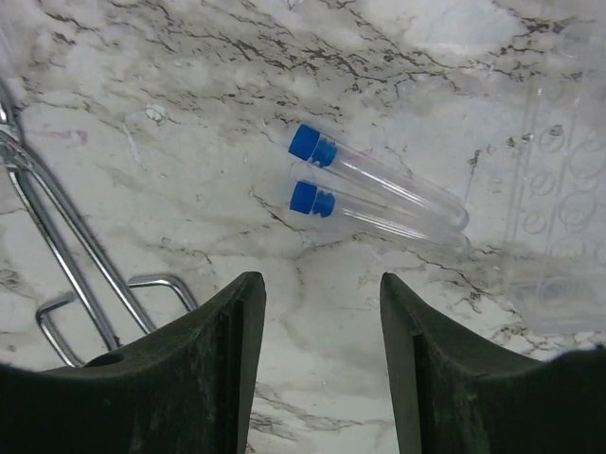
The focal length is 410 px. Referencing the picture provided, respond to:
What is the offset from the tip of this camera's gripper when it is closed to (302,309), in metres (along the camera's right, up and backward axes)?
(-0.007, -0.022, -0.058)

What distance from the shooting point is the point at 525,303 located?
203mm

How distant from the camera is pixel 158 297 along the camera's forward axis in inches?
8.04

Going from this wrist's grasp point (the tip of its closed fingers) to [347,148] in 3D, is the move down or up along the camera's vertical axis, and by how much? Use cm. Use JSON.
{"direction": "up", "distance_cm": 5.2}

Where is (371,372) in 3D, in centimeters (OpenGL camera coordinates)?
(3.8, -8.1, -22.5)

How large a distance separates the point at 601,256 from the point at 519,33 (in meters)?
0.117

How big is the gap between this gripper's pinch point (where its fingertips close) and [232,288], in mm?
36

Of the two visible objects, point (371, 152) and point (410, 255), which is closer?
point (371, 152)

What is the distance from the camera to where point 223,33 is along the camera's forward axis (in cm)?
15.3

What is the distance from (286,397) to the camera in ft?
0.765

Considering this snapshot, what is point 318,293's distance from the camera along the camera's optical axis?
202 mm

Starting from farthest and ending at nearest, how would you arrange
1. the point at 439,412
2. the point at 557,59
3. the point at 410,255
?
1. the point at 410,255
2. the point at 557,59
3. the point at 439,412

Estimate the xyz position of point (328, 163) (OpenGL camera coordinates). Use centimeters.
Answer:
(1.0, 2.6, -16.6)

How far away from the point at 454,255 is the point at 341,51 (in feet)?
0.347

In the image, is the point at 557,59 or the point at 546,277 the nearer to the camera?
the point at 557,59

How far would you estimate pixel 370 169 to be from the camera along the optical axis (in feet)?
0.572

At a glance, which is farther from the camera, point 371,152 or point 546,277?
point 546,277

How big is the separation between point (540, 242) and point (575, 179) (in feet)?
0.109

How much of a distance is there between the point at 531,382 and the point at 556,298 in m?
0.198

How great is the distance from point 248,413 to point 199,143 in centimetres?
10.5

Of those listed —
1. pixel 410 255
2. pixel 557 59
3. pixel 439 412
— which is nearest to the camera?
pixel 439 412

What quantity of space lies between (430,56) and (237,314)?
11.9cm

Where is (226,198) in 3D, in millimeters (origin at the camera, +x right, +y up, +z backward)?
(-33, 12, -181)

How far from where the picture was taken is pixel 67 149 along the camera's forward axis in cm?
17.3

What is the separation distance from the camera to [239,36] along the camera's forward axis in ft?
0.503

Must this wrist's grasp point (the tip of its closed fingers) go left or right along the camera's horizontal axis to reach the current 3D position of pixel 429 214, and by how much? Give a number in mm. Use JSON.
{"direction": "right", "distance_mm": 51}

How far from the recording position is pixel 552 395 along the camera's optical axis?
0.114ft
